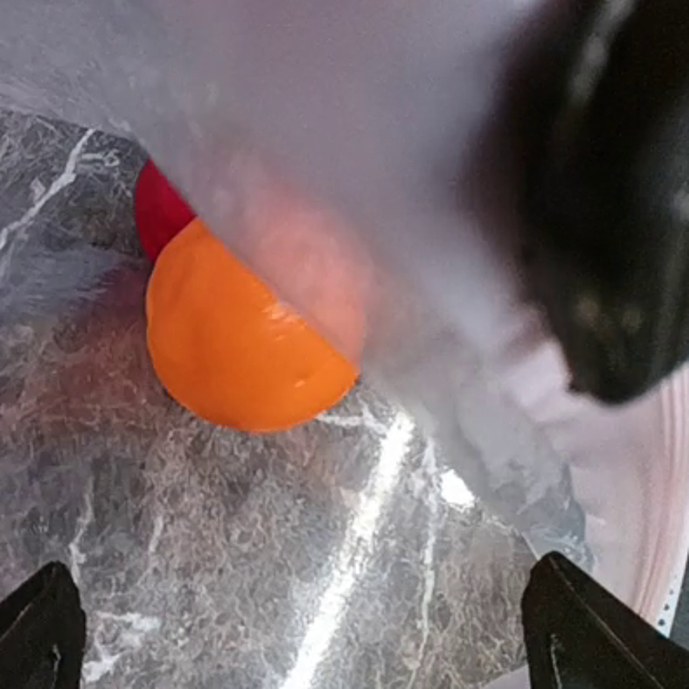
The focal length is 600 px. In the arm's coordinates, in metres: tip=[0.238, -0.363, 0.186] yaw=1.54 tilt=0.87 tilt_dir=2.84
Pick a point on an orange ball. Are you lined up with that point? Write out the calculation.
Orange ball: pixel (239, 360)
Where the gripper would land if it went straight down: (185, 552)
Error right in the image ≈ 0.001 m
Error up in the image ≈ 0.060 m
Image right, in the arm's axes = (cos(yaw), sin(yaw)) = (cos(1.54), sin(1.54)) = (0.031, 1.000)
Image up, in the arm's axes = (-sin(yaw), cos(yaw)) = (-1.000, 0.031)
Move = error right × image right + error up × image up = 0.001 × (0.031, 1.000) + 0.060 × (-1.000, 0.031) = (-0.060, 0.003) m
New position = tip + move = (0.238, -0.363) + (-0.060, 0.003) = (0.178, -0.360) m
Length of the move = √((-0.060)² + 0.003²) = 0.060 m
Lined up (within 0.02 m)? 0.060 ≥ 0.02, so no
